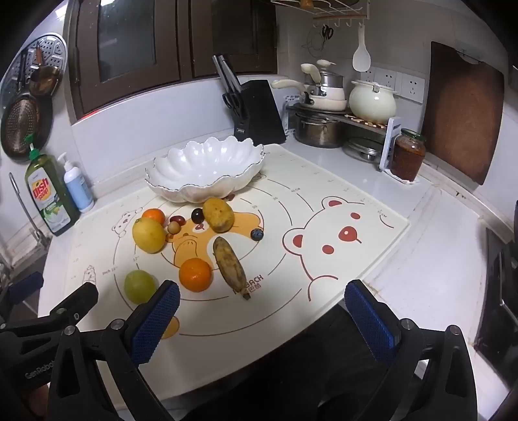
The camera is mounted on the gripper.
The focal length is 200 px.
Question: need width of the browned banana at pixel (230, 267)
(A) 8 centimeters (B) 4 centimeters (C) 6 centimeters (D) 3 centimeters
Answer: (D) 3 centimeters

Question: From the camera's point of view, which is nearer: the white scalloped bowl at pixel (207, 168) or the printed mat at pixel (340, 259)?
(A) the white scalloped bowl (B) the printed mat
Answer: (B) the printed mat

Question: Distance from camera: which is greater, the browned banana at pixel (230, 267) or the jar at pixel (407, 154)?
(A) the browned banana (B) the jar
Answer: (B) the jar

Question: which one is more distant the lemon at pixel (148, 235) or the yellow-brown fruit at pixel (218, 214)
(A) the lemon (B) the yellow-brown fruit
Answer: (B) the yellow-brown fruit

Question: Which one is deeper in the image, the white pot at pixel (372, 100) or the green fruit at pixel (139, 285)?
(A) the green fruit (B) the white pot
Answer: (B) the white pot

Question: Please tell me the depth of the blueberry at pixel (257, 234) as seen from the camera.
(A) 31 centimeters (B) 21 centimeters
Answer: (A) 31 centimeters

